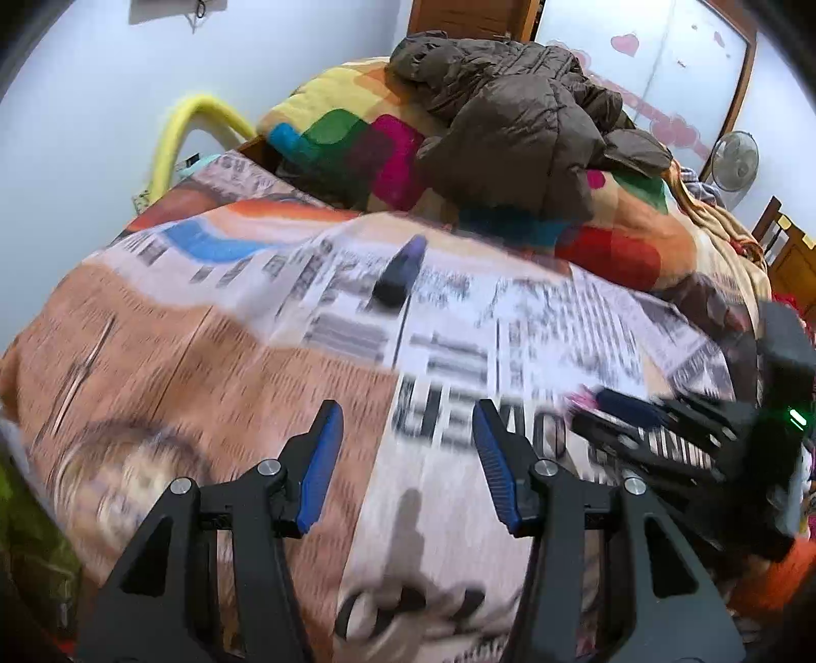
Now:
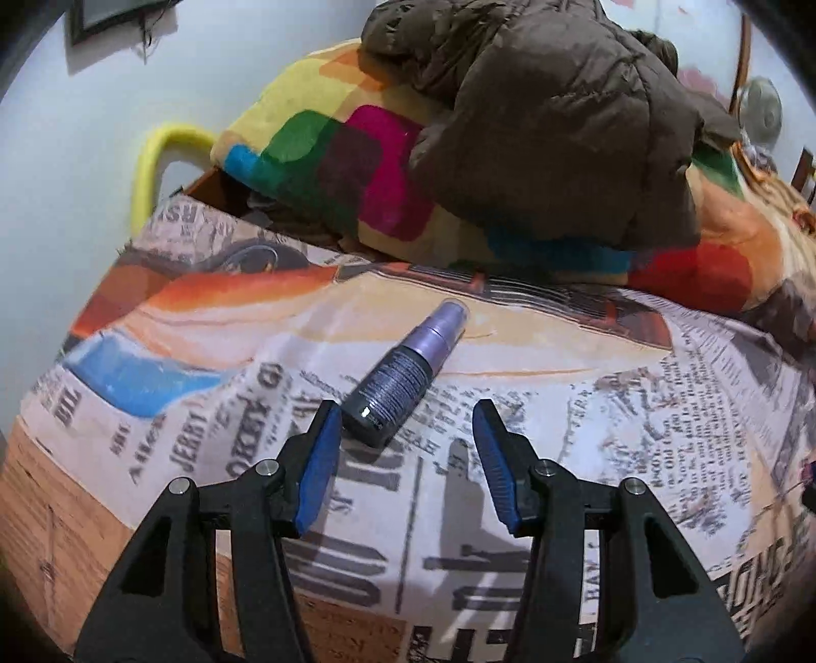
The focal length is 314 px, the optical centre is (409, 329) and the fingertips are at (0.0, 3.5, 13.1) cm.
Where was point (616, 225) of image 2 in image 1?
[535, 200]
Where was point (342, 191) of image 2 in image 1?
[362, 172]
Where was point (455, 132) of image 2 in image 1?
[449, 141]
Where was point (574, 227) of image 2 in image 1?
[510, 199]
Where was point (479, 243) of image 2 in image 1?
[453, 213]
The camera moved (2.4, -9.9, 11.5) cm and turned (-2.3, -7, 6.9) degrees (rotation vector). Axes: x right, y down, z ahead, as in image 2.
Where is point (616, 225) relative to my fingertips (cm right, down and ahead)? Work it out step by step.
Match in image 1: (535, 200)
Lens distortion: too large to triangulate
Depth by eye ≈ 14.5 cm
Right of the camera ≈ 12.0 cm
Down from the camera ≈ -6.0 cm
Offset = (right, down, depth) − fingertips = (12.0, -6.0, 14.5) − (0.0, 3.5, 13.1) = (12.0, -9.5, 1.4) cm
Between the fingers? no
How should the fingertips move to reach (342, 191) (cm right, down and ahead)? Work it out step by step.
Match in image 1: (362, 172)
Lens distortion: too large to triangulate
Depth by eye ≈ 31.2 cm
Right of the camera ≈ -7.2 cm
Down from the camera ≈ -14.9 cm
Offset = (right, down, depth) − fingertips = (-7.2, -14.9, 31.2) − (0.0, 3.5, 13.1) = (-7.2, -18.4, 18.1) cm
Between the fingers? no
